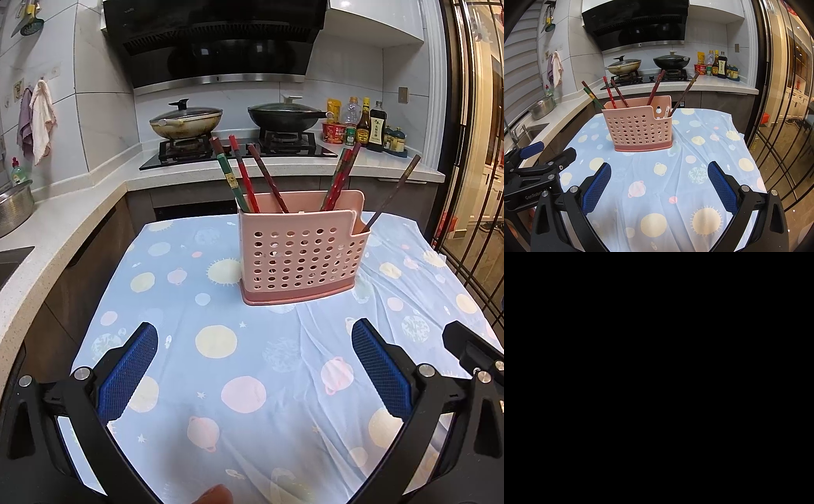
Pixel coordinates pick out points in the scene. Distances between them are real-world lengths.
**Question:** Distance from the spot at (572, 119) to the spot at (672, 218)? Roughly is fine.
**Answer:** I get 70 cm.

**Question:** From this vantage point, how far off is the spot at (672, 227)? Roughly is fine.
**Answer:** The camera is 18 cm from the spot at (672, 227).

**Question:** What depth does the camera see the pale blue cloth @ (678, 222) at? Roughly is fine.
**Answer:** I'd estimate 18 cm.

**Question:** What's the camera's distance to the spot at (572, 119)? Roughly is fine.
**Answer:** Maybe 57 cm.

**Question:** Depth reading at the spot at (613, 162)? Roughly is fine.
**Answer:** That's 32 cm.

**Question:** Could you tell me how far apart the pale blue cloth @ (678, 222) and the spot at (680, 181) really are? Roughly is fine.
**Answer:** Around 10 cm.

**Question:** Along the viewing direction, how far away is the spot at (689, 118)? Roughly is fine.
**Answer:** About 49 cm.

